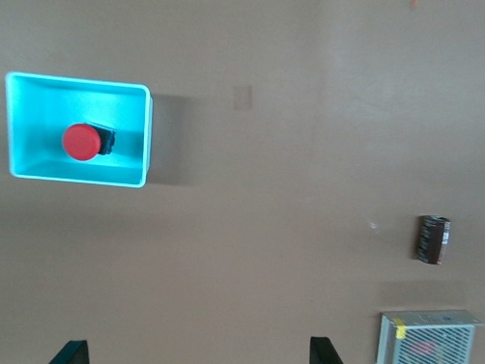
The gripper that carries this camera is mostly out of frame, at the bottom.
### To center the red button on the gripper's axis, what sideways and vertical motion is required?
Move 138 mm left and 111 mm up.

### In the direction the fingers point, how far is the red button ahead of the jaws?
Estimated 231 mm.

